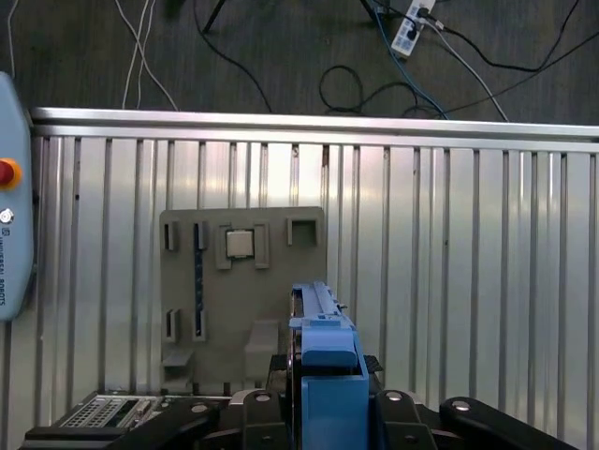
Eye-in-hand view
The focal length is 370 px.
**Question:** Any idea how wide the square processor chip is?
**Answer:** Approx. 32 mm

